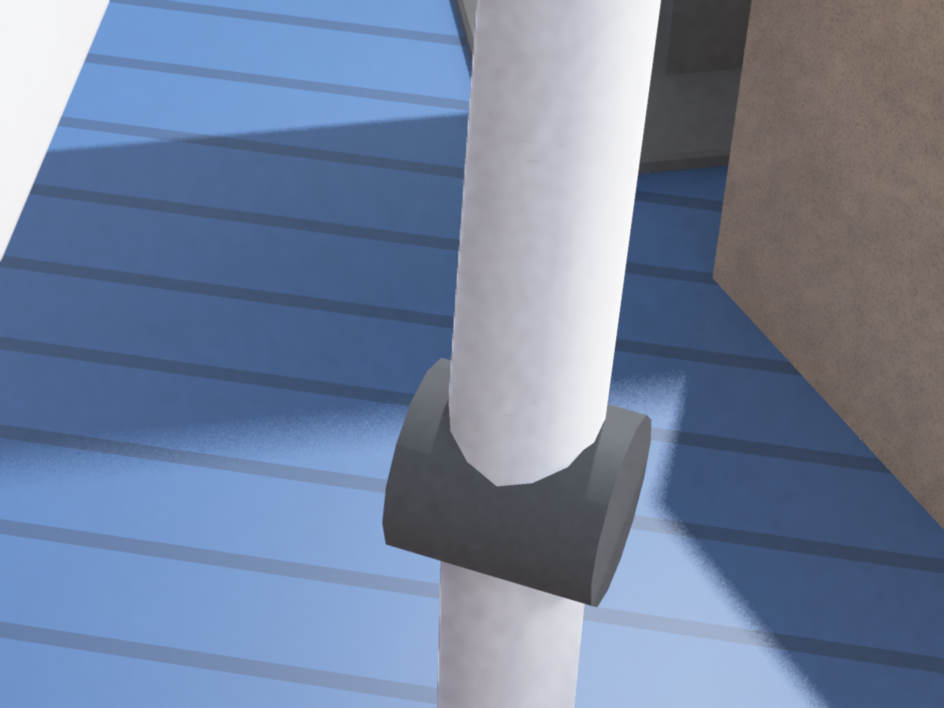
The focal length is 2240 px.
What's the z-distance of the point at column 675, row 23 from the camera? approx. 98.1 centimetres
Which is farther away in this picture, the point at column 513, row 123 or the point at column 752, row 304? the point at column 752, row 304
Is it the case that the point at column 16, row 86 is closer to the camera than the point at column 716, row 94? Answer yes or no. yes
